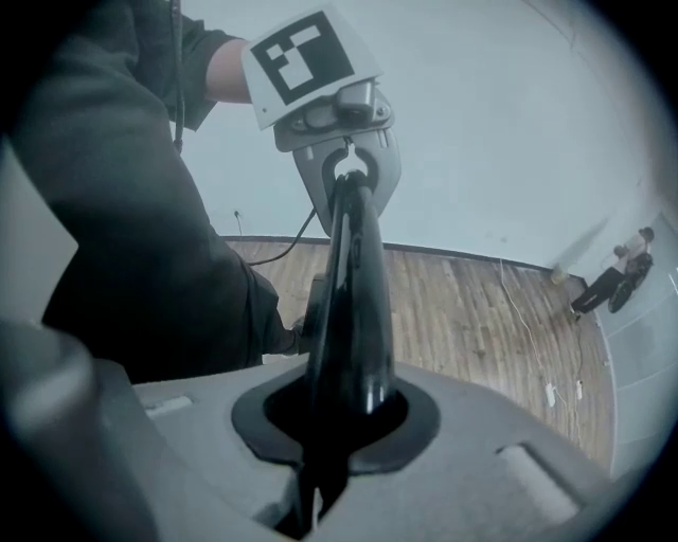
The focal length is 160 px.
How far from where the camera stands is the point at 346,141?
0.104 metres

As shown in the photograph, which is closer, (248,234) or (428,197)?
(428,197)

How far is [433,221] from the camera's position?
3.539 ft

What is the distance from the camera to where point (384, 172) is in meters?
0.114

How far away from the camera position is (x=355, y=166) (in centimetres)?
84.3

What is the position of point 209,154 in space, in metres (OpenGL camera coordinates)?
(-0.927, 0.844, -0.780)

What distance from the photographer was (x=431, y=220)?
1.072 metres

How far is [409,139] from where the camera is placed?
680 mm

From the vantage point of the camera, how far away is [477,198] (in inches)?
33.88

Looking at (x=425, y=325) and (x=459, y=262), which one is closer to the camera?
(x=425, y=325)

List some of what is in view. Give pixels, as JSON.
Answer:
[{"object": "bar", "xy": [355, 308]}]

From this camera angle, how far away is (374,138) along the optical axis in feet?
0.320

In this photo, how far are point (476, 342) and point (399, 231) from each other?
1.010 meters

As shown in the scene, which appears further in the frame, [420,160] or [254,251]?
[254,251]

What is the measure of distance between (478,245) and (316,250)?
145.6 centimetres

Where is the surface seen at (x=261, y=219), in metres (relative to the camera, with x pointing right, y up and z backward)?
(-0.676, 0.457, -1.243)

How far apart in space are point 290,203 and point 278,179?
0.660 ft

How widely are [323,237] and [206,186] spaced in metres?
1.091
